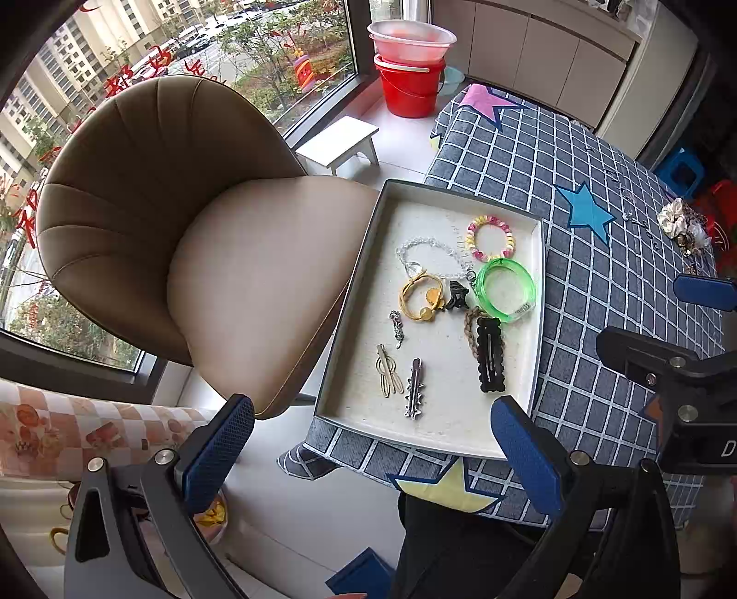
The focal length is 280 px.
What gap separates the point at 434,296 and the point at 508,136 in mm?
361

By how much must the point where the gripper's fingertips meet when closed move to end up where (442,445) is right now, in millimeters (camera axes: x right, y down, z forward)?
(73, 100, 136)

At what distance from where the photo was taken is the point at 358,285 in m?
0.314

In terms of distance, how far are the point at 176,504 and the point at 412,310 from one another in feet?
0.933

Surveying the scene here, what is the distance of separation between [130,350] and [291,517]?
0.786 meters

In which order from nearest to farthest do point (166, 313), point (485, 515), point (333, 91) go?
point (485, 515)
point (166, 313)
point (333, 91)

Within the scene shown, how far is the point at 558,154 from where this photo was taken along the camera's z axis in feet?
1.244

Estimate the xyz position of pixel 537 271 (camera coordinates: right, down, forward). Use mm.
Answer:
(199, -52, 297)

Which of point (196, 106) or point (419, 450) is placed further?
point (196, 106)

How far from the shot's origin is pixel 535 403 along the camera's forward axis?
27.4 centimetres

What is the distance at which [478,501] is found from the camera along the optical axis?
0.245 meters

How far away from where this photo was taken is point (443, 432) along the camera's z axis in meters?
0.273

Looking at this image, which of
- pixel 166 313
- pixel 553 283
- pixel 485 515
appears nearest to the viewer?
pixel 485 515

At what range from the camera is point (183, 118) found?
364 mm

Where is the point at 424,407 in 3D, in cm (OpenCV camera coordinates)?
(5.5, 9.6, 28.2)

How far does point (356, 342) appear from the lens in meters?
0.307

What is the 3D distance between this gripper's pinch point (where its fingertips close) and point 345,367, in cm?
17.4

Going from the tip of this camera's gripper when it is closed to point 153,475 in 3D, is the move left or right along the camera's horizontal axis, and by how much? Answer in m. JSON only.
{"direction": "left", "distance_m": 0.065}

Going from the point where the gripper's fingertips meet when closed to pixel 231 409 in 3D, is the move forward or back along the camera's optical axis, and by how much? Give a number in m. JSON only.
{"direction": "back", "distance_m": 0.038}

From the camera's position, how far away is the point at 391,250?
0.335 metres

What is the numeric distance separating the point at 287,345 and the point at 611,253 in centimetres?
54.2

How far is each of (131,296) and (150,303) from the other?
0.189 ft

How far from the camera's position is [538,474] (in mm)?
68

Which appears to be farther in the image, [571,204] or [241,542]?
[241,542]

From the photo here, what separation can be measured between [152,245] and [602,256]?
83.5 cm

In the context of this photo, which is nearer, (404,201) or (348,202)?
(404,201)

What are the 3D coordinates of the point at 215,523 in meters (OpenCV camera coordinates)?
(-0.539, 0.718, 0.672)
